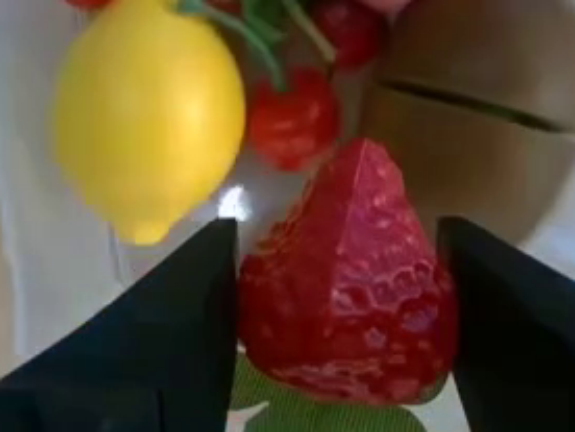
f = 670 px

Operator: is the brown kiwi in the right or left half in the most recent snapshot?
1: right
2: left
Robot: 1
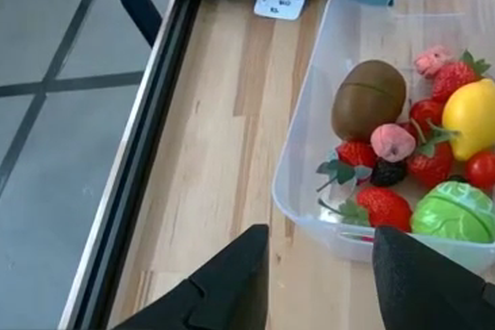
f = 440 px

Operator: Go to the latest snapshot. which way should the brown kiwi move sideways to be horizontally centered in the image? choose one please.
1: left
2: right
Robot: 1
